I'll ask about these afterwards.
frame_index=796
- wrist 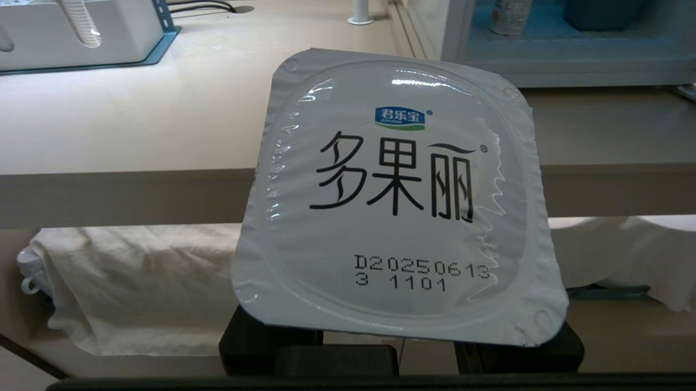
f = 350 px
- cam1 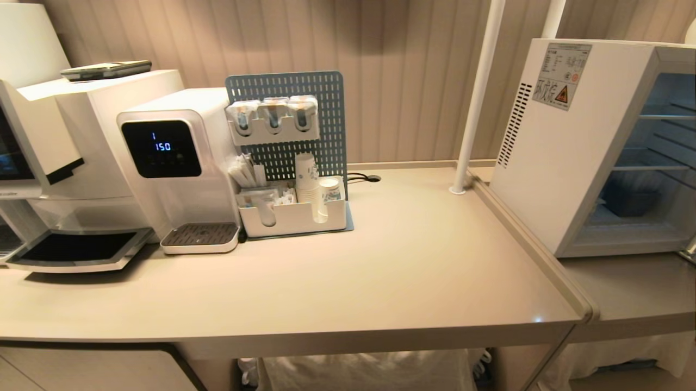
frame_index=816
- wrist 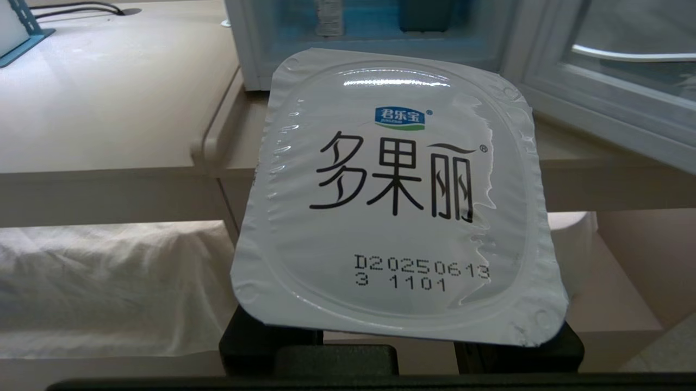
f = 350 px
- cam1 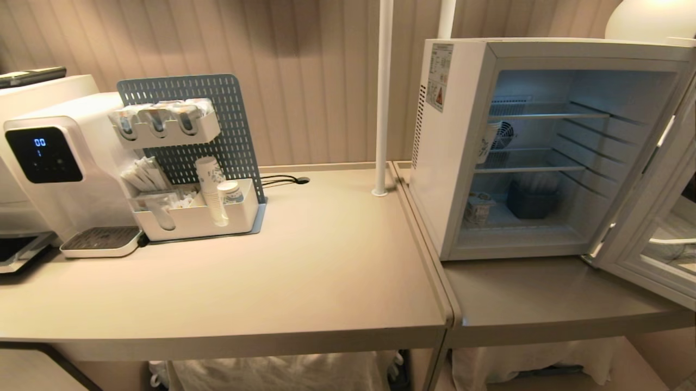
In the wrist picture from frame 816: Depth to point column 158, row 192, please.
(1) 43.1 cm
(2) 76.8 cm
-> 1
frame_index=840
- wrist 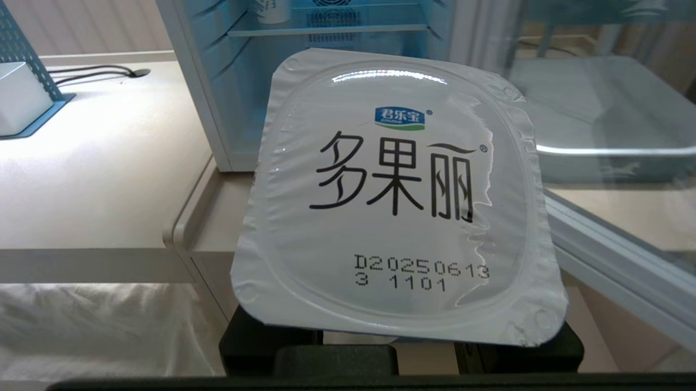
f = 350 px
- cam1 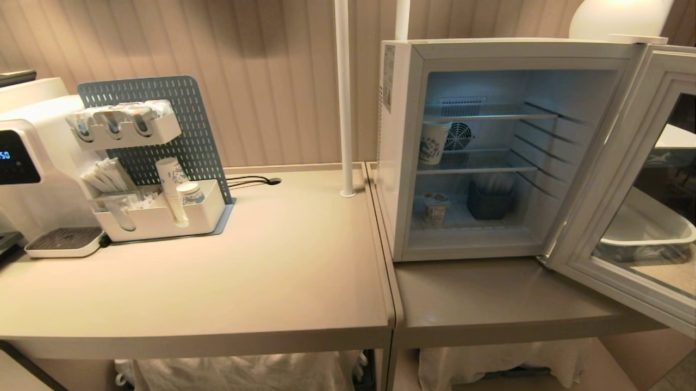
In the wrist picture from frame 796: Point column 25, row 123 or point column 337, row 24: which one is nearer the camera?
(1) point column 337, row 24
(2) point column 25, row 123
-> 2
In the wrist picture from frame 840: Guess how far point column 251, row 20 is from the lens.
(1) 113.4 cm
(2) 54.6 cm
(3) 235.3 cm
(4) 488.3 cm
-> 2
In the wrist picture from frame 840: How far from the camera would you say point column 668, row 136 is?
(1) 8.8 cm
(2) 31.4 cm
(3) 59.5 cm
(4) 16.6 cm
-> 3
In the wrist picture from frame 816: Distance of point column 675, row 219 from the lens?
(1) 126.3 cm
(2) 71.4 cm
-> 2
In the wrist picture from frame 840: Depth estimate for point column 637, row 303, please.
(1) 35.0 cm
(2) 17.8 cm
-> 1
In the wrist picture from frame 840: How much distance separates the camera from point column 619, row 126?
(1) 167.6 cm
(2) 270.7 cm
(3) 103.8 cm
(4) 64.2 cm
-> 4
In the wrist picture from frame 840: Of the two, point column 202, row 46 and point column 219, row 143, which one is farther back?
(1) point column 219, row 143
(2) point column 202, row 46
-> 1
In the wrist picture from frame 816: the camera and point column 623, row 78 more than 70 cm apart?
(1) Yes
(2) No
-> 2
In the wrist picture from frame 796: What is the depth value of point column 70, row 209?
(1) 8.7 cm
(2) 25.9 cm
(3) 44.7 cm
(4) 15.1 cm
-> 3
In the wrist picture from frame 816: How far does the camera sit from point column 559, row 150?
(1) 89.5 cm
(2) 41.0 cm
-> 2
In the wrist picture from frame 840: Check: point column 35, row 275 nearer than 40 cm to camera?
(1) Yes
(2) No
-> 2
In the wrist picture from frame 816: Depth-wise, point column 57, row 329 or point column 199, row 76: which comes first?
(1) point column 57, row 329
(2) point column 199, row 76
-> 2
